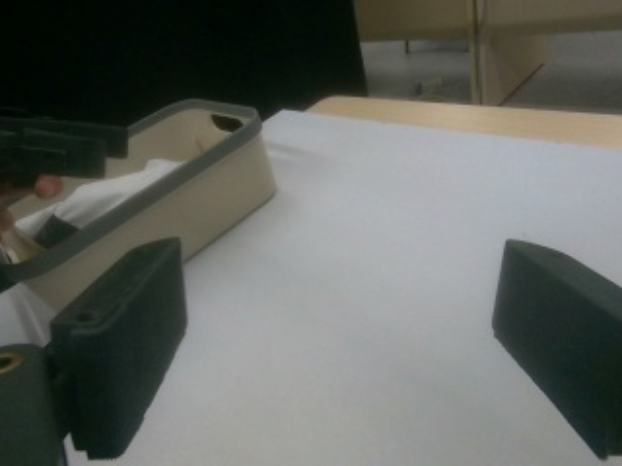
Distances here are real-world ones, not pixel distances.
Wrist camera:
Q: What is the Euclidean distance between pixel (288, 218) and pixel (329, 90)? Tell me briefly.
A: Somewhere around 112.5 cm.
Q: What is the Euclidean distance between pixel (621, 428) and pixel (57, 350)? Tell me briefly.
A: Somewhere around 8.7 cm.
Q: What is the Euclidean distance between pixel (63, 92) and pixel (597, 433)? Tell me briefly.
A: Somewhere around 122.6 cm.
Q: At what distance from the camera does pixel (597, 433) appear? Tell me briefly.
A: Maybe 7.0 cm.
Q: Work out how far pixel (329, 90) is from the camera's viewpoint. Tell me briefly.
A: Depth: 143.9 cm.
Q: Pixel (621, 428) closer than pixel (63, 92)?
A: yes
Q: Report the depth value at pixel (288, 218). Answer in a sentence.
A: The depth is 42.1 cm.
